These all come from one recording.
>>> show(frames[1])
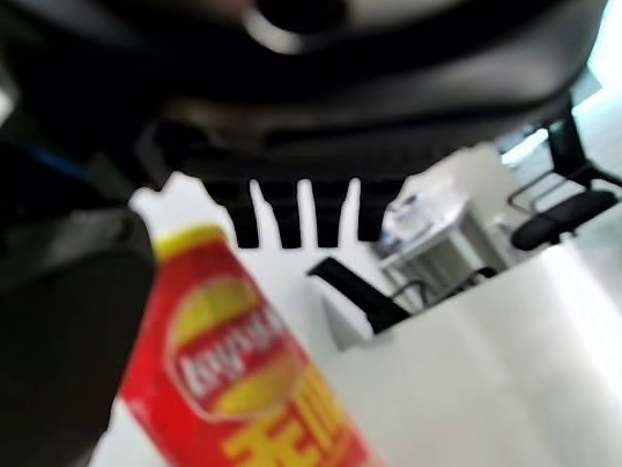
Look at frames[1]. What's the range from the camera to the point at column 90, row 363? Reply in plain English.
63 mm.
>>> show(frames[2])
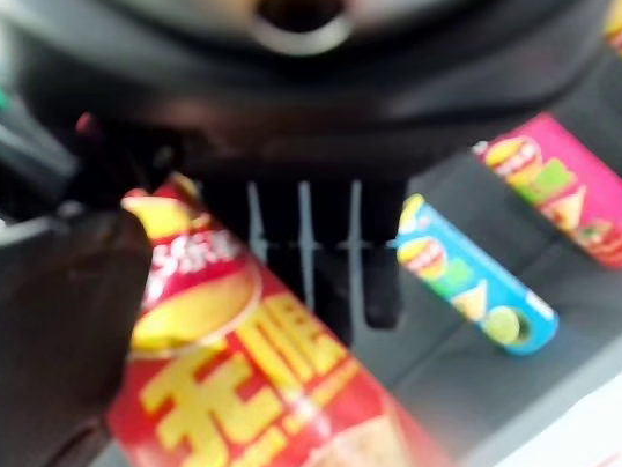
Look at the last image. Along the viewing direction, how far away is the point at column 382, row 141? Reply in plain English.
Roughly 62 mm from the viewpoint.
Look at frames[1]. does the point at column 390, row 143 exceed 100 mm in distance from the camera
no
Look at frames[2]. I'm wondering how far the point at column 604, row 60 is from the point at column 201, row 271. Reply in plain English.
Around 510 mm, point to point.
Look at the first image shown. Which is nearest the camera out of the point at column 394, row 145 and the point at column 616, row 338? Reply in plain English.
The point at column 394, row 145 is closer to the camera.
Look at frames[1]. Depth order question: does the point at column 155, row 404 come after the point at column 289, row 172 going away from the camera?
yes
